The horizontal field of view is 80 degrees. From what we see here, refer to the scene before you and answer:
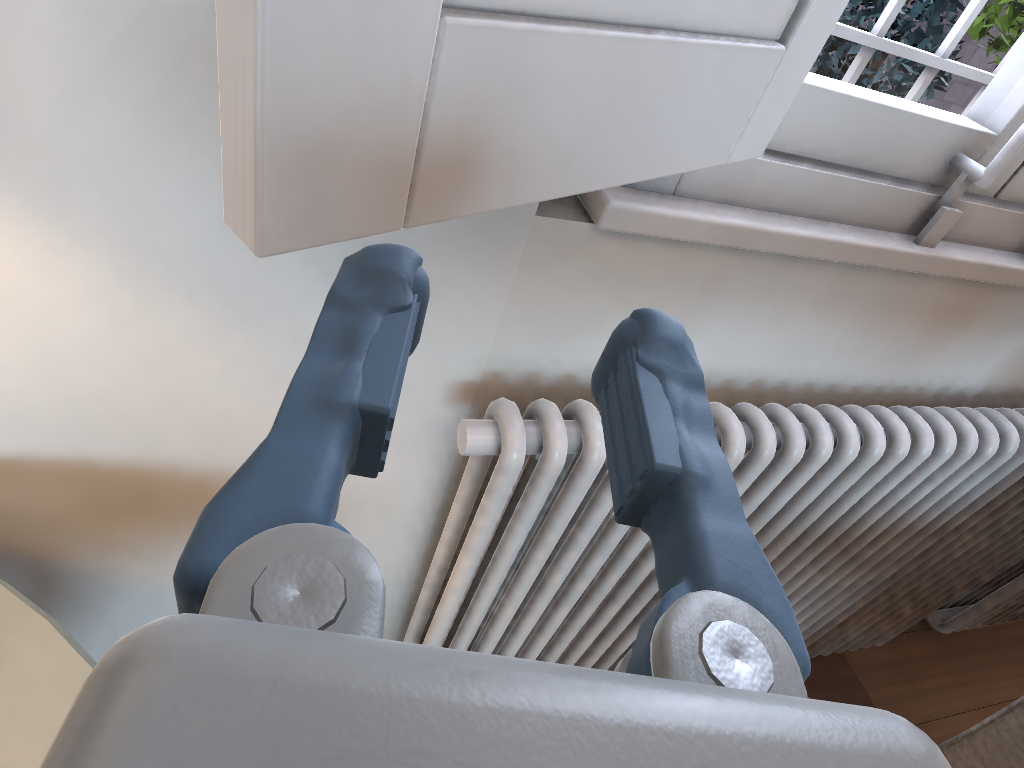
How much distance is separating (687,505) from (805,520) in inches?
30.35

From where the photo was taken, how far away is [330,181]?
0.596 ft

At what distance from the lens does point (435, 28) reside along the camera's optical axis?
17.3cm

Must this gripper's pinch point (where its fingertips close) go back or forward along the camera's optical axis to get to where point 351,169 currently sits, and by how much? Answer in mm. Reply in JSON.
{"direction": "forward", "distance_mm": 62}

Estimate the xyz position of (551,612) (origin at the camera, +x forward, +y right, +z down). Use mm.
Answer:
(791, 52, 298)

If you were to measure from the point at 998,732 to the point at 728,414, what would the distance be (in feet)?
2.031

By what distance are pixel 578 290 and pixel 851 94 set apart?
0.277 metres

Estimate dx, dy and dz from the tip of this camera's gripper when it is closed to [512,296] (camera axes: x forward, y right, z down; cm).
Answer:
(40.3, 0.0, -6.4)

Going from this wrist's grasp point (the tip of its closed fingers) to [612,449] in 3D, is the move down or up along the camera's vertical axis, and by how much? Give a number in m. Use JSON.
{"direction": "down", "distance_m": 0.023}

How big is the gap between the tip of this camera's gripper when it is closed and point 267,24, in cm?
9.4

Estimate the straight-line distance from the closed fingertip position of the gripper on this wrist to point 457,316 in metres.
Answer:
0.409

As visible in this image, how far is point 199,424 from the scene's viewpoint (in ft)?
1.777

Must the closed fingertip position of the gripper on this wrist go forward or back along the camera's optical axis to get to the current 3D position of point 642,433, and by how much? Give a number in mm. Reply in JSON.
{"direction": "back", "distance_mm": 23}

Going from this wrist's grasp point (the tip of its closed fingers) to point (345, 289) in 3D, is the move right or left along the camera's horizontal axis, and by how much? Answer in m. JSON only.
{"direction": "left", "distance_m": 0.029}

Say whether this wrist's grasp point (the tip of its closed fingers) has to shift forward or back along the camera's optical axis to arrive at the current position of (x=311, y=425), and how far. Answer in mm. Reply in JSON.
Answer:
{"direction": "back", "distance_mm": 41}

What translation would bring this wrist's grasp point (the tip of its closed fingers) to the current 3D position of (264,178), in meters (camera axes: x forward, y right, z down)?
(0.044, -0.068, -0.045)

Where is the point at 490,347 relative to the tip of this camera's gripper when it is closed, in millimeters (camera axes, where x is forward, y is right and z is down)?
(439, -21, -22)

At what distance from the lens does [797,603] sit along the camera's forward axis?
1016 mm

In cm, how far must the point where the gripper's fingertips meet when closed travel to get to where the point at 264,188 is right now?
9.3

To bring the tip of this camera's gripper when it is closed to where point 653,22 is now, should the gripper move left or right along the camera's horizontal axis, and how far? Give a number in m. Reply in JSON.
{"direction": "right", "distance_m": 0.058}
